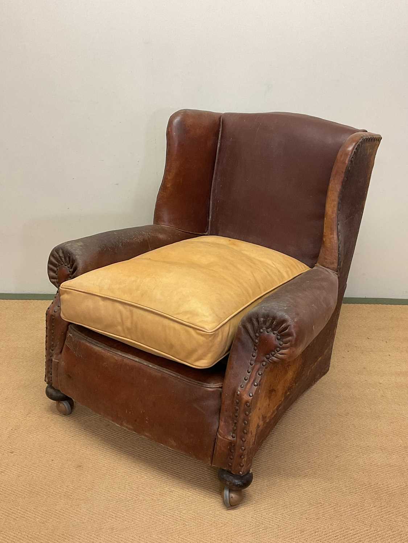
> Give me the direct distance from the tan leather seat cushion near <179, 296> to the winged chair back near <267, 181>. Reply in plain English.
The estimated distance from the winged chair back near <267, 181> to the tan leather seat cushion near <179, 296> is 0.66 m.
> Please, the length of the tan leather seat cushion? Reply in plain English.
Physically, the tan leather seat cushion is about 0.66 m in length.
> In terms of depth, which comes first from the camera: the winged chair back or the tan leather seat cushion? Reply in plain English.
Depth-wise, of the winged chair back and the tan leather seat cushion, the nearer is the tan leather seat cushion.
> How far does the camera sit from the chair arm near <270, 363>? Reply in plain English.
Relative to the camera, the chair arm near <270, 363> sits at a depth of 1.85 m.
